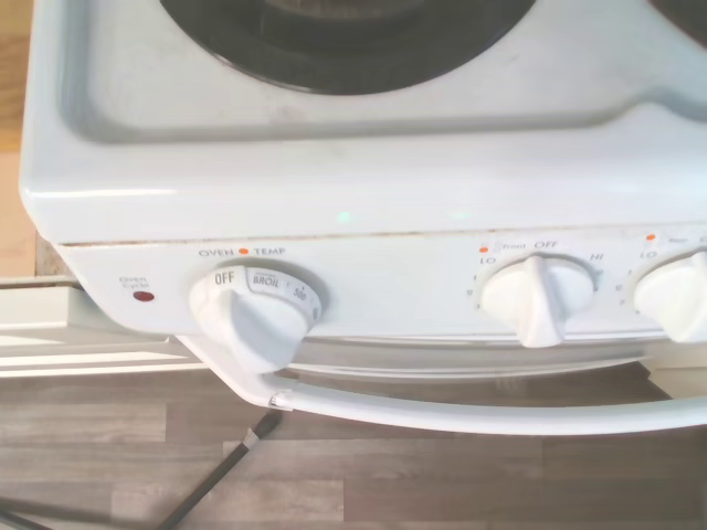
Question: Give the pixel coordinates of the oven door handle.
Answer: [464, 411]

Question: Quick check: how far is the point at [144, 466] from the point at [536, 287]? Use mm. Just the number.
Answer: 1075

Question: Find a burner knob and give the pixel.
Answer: [538, 298]

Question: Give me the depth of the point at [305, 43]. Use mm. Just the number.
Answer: 287

